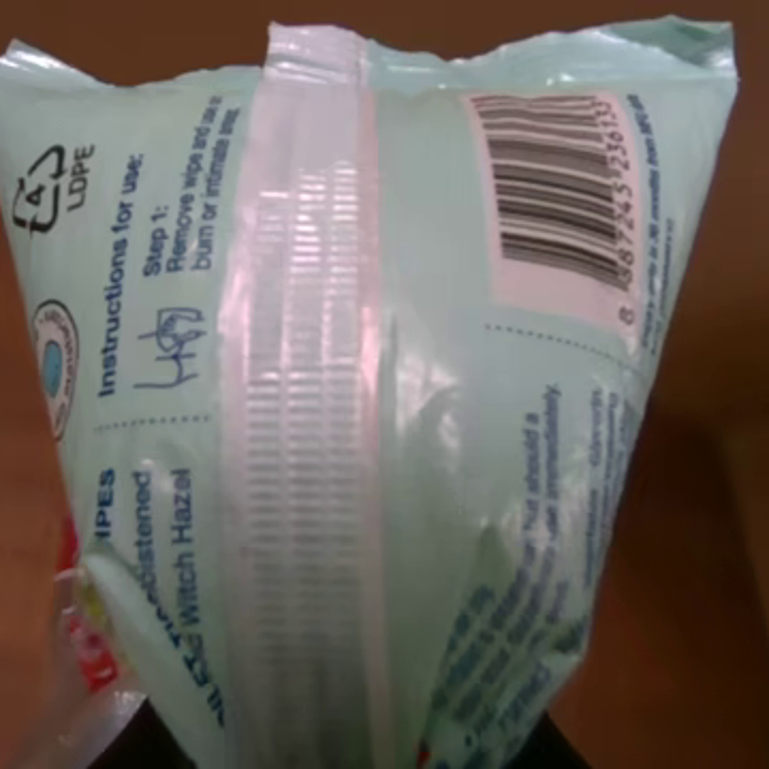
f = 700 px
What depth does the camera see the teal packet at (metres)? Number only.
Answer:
0.069
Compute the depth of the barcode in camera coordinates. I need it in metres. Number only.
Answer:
0.072
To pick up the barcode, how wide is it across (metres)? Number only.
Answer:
0.015
